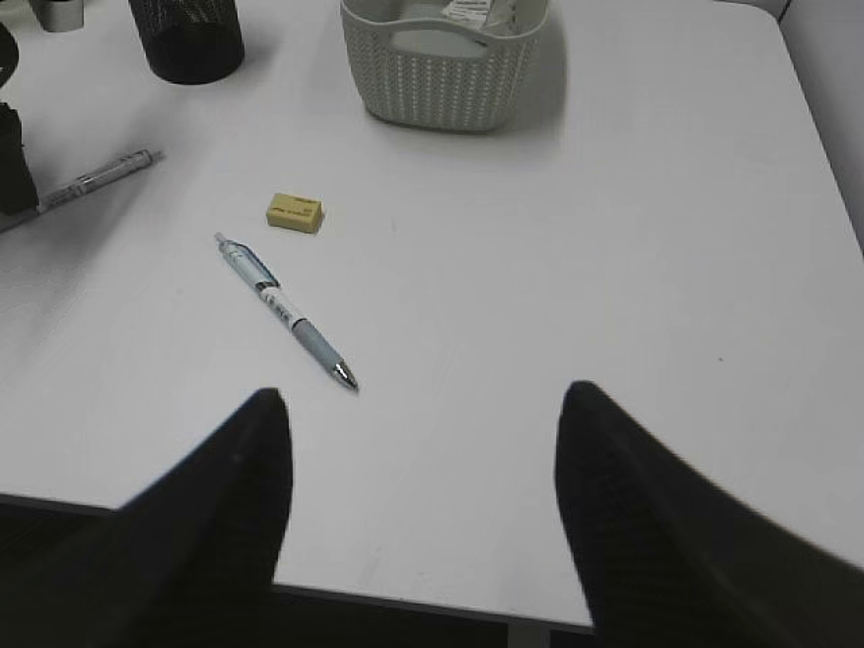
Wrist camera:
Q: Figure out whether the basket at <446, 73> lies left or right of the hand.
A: right
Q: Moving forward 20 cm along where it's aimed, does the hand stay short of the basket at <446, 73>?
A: yes
